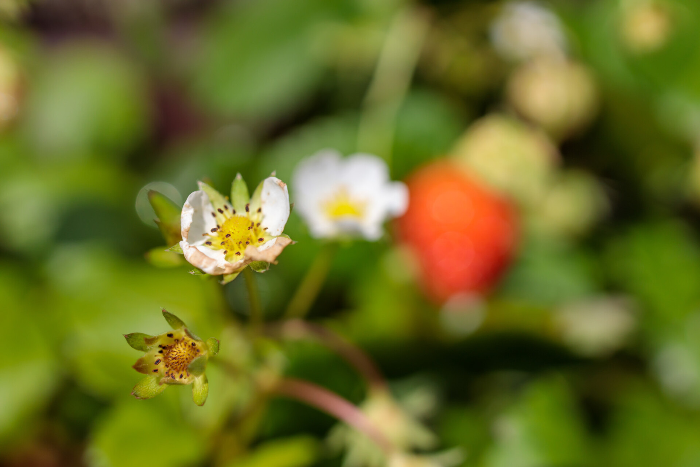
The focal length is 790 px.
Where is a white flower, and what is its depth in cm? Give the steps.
Location: (347, 194)
Endpoints: (294, 185), (407, 205)
Size in the image = sqrt((407 - 294)**2 + (205 - 185)**2) = 115 px
True size ~ 1.9 cm
Depth = focal length * true size / size in the image = 790 * 1.9 / 115 = 13.1 cm
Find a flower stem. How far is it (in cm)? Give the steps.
Location: (332, 407)
Endpoints: (280, 379), (391, 447)
Size in the image = sqrt((391 - 280)**2 + (447 - 379)**2) = 130 px
True size ~ 2.1 cm
Depth = focal length * true size / size in the image = 790 * 2.1 / 130 = 12.8 cm
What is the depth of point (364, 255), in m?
0.19
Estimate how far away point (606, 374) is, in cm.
19.0
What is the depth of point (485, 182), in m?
0.20
